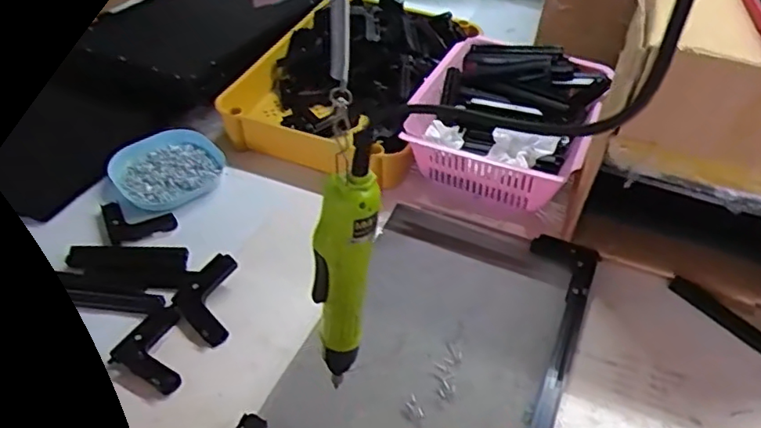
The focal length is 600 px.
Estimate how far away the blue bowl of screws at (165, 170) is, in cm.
78.2
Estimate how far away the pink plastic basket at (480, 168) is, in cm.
80.3
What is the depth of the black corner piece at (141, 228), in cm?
72.6
